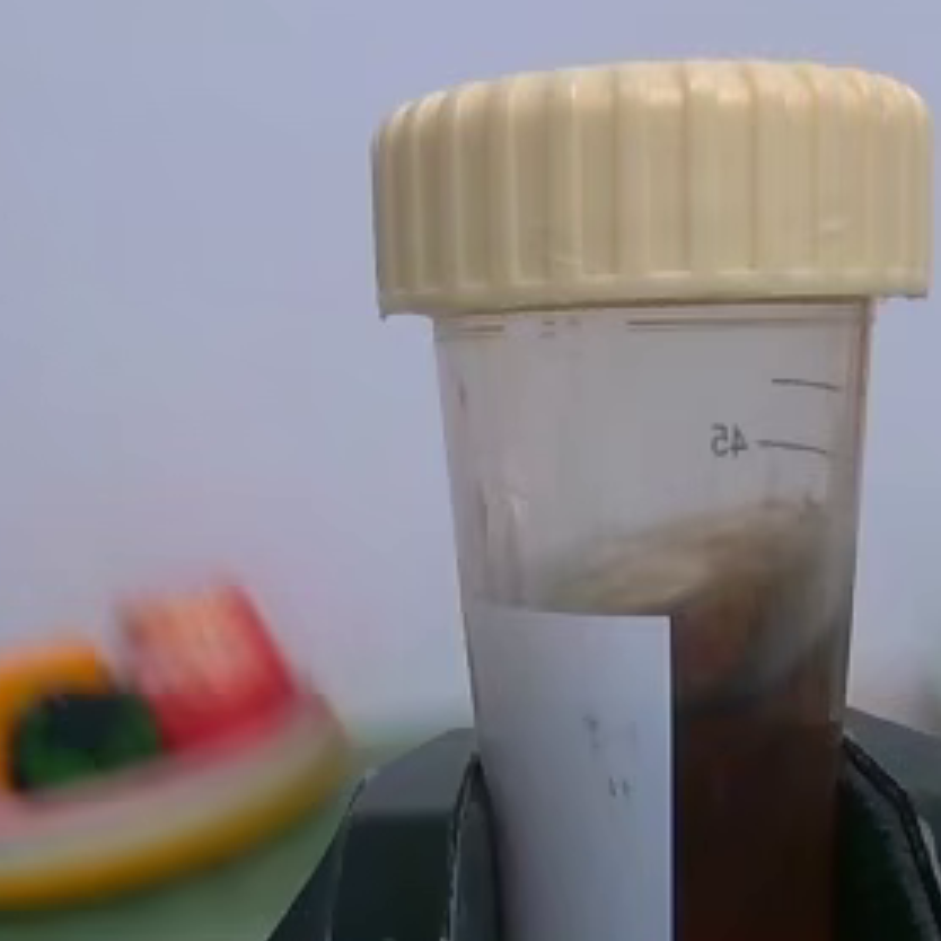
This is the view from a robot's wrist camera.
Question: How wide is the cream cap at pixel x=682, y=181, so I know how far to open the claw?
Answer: 0.012 metres

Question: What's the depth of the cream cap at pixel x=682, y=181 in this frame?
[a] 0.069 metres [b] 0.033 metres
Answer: a

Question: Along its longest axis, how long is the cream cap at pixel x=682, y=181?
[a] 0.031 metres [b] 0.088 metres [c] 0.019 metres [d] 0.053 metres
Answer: a

